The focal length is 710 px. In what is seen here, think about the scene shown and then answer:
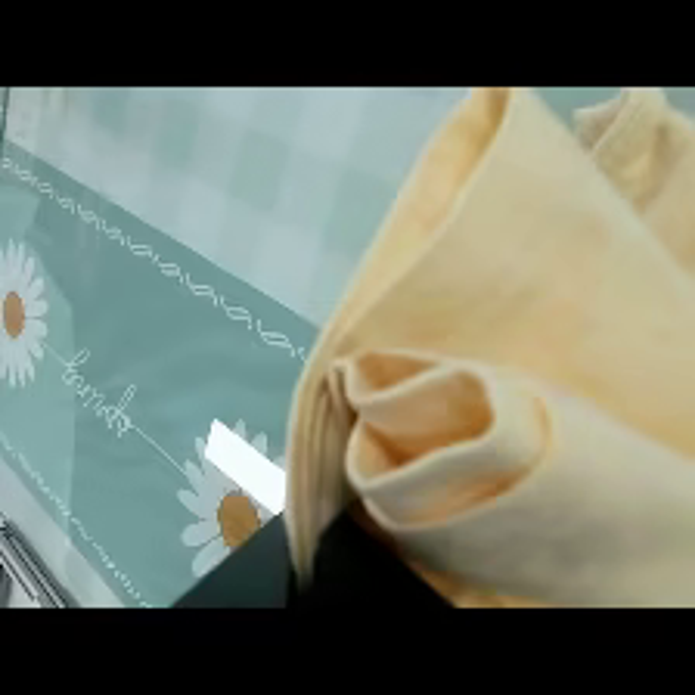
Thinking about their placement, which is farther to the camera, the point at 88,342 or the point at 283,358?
the point at 88,342

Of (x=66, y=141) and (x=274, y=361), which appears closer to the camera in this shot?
(x=274, y=361)

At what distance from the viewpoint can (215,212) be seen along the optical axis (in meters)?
0.43

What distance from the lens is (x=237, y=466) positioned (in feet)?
1.40

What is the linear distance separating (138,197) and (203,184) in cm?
7.2

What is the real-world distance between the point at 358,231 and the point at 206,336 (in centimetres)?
13.3

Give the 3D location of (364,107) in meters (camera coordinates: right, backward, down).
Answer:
(0.030, -0.343, -0.135)

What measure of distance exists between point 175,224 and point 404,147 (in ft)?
0.60

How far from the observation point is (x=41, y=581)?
2.012ft

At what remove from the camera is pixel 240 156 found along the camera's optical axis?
40.8 cm

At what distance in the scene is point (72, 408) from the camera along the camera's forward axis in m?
0.57

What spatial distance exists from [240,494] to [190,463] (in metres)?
0.05

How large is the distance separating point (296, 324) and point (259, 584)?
25.3 cm

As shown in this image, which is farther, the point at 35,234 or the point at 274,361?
the point at 35,234

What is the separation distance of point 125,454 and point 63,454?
97mm

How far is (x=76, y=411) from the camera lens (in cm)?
56.4

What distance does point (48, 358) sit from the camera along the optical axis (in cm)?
59.2

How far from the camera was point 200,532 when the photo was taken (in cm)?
45.6

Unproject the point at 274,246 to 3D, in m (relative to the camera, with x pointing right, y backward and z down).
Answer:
(-0.015, -0.392, -0.077)

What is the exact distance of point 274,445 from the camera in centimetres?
40.0

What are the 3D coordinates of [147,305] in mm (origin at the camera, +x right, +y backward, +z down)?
(-105, -483, -55)
